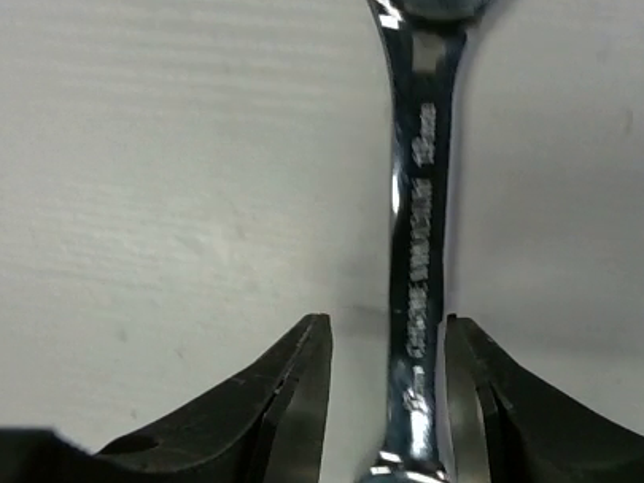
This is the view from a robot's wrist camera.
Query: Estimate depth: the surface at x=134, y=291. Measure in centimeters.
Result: 16.8cm.
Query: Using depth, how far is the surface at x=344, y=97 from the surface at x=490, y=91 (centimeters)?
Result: My estimate is 3.3cm.
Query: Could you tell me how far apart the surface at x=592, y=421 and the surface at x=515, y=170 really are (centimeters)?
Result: Approximately 7.5cm.
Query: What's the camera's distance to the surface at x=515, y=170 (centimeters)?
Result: Its depth is about 14.1cm.
